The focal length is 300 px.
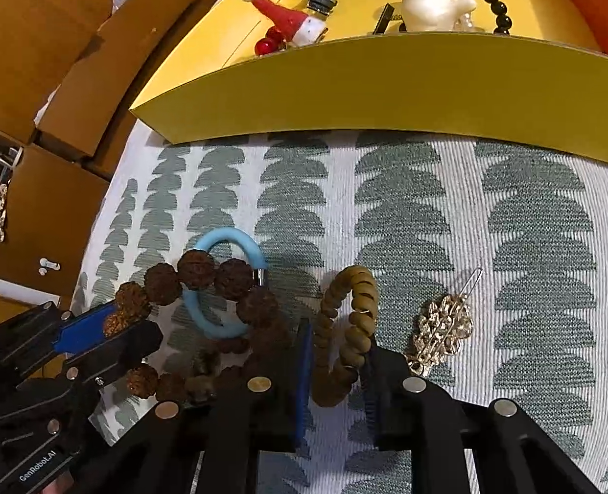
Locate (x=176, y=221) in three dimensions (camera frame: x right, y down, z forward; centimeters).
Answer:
(-9.7, -2.0, 21.5)

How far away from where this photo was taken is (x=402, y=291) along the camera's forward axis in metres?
0.125

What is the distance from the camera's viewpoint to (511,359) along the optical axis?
0.093 metres

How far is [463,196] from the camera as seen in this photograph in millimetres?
115

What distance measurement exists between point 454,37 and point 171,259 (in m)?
0.212

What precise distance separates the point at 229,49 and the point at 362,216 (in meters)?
0.240

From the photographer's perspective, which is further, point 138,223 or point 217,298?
point 138,223

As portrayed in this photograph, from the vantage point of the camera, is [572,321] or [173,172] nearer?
[572,321]

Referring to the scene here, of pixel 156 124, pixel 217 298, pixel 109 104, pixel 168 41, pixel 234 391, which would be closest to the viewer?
pixel 234 391

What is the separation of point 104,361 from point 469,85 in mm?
184

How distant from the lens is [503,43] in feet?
0.209

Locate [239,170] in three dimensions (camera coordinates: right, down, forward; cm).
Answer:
(-4.5, -5.2, 19.9)

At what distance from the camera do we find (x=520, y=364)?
3.57 inches

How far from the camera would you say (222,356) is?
0.529ft

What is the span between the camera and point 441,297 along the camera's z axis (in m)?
0.115

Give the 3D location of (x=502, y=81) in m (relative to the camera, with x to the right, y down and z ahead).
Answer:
(0.068, -0.059, 0.078)

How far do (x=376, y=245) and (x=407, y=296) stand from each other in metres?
0.028

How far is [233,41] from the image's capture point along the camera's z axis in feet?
0.836

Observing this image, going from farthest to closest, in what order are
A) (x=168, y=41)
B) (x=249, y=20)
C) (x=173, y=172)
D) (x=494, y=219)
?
1. (x=168, y=41)
2. (x=249, y=20)
3. (x=173, y=172)
4. (x=494, y=219)

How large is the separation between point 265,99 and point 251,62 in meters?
0.026

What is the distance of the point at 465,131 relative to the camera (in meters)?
0.112

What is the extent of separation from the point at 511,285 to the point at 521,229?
2.3 centimetres

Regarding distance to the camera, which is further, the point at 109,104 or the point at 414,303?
the point at 109,104
